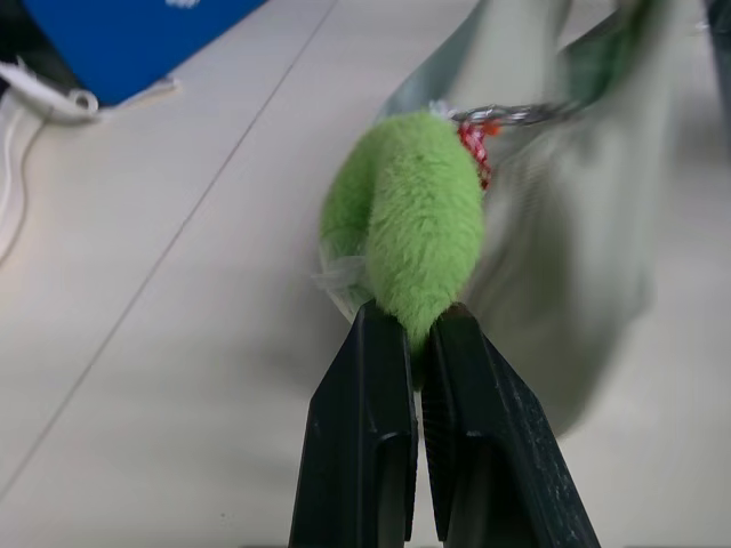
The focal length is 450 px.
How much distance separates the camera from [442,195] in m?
0.079

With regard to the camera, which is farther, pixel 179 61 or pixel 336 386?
pixel 179 61

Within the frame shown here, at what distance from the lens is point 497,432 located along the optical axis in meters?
0.061

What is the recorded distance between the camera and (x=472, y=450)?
0.201 feet

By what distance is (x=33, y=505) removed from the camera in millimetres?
230

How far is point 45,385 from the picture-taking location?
0.875 feet

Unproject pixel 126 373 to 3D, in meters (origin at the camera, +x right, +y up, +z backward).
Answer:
(-0.143, -0.059, -0.267)

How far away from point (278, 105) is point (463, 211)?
371 mm

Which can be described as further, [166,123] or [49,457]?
[166,123]

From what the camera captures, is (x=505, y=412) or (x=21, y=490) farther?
(x=21, y=490)

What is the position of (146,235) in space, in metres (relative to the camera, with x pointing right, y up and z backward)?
(-0.160, 0.029, -0.328)

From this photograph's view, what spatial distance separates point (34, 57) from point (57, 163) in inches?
3.45

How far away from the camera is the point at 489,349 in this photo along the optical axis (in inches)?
2.78

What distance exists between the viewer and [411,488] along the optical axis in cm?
6.6

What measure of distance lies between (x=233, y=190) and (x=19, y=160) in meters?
0.187

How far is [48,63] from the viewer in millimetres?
373

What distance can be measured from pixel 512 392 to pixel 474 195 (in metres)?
0.036

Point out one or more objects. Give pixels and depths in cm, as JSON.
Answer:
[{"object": "fuzzy green plush", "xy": [411, 228], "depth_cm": 7.7}]
